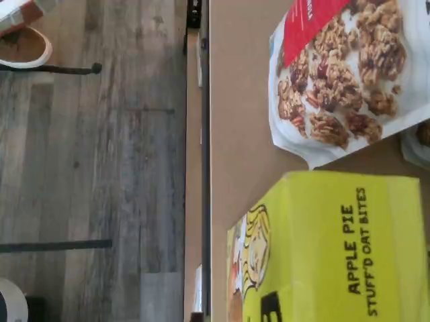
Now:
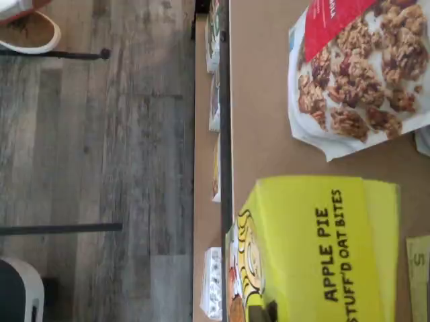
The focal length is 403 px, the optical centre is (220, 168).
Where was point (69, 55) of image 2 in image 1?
[60, 70]
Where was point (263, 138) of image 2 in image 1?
[243, 147]
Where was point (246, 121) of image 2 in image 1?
[225, 130]
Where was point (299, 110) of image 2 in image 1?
[279, 117]
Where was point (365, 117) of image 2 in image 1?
[344, 122]
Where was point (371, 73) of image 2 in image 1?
[348, 75]
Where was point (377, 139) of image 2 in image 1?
[357, 145]
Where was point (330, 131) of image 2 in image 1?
[310, 137]
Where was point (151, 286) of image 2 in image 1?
[141, 305]
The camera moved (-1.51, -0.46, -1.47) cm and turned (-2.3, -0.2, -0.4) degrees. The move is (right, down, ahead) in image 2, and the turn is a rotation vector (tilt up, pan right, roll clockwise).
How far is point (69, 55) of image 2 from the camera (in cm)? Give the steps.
Match in image 1: (60, 70)
Lens distortion: small
Without the rotation = (60, 70) rotated by (2.3, 0.2, 0.4) degrees = (61, 52)
Parallax in x = 61 - 69 = -8 px, too small to triangulate
Estimated depth ≈ 108.8 cm
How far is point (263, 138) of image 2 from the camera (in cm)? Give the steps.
Match in image 1: (243, 147)
Lens distortion: small
Without the rotation = (243, 147) rotated by (2.3, 0.2, 0.4) degrees = (245, 131)
Parallax in x = 245 - 263 = -18 px
Pixels from centre = 245 - 220 = 25 px
Depth = (focal length × move right - pixels from centre × move ahead) / parallax = (403 × (-1.51) - 25 × (-1.47)) / (-18) = (-608.53 - (-36.75)) / (-18) = -571.78 / (-18) = 31.8 cm
